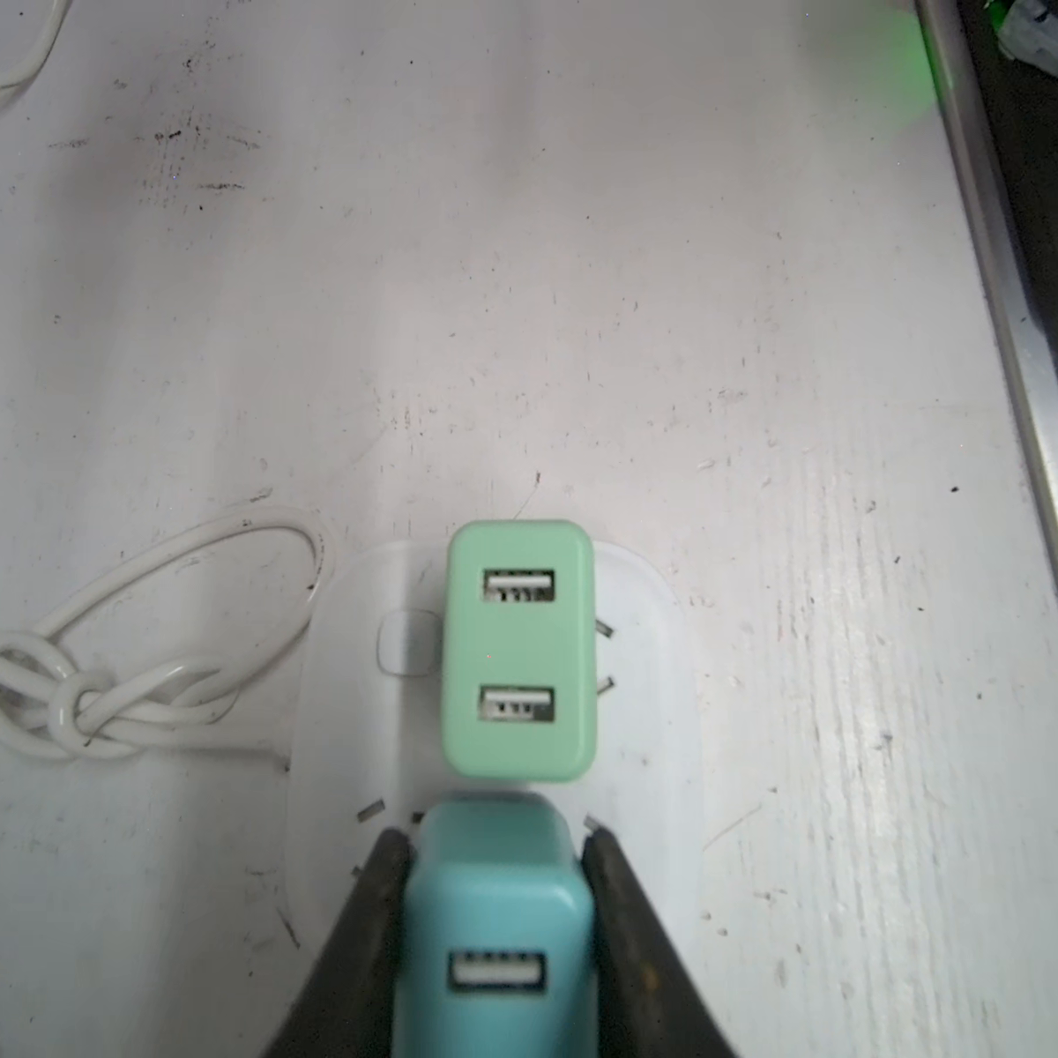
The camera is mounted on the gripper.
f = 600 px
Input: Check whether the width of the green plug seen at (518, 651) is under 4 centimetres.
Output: Yes
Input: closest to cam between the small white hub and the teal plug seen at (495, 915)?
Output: The teal plug
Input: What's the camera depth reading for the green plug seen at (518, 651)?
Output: 9.9 centimetres
